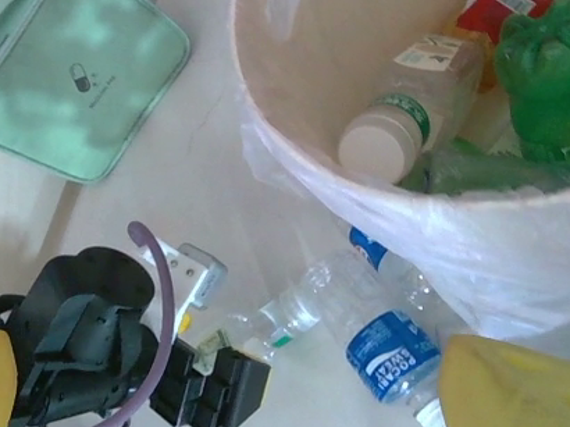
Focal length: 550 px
Operator: Tell me: right or left, which direction moves the gripper toward the white-capped bottle at (410, 109)?
Robot: Right
Operator: In the picture, does the path from the white-capped bottle at (410, 109) to the blue-labelled bottle at (389, 352) go down or up?
Robot: Down
Operator: Which horizontal side of the robot's hand does the blue-labelled bottle at (389, 352) occupy in the photo?
Robot: Right
Operator: Is advancing the gripper 22in enough to take its fingertips past the white-capped bottle at (410, 109)? Yes or no?
Robot: Yes
